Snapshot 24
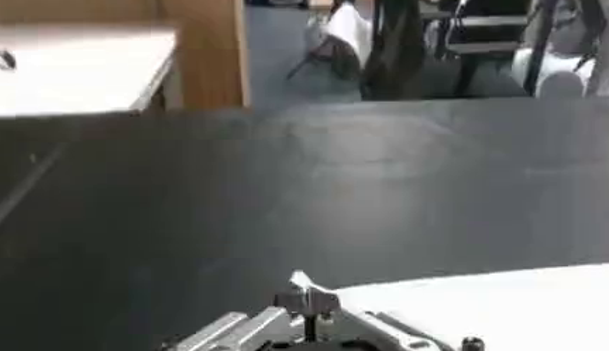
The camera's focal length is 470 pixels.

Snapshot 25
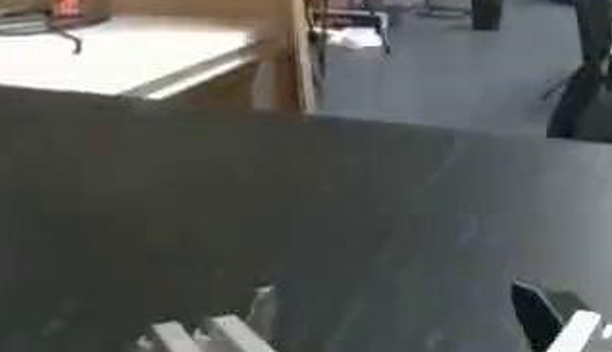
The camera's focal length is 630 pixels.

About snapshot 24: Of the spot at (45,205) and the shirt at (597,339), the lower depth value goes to the shirt at (597,339).
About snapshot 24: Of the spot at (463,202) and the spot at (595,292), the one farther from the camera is the spot at (463,202).
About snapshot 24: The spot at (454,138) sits 44.1 cm from the camera.
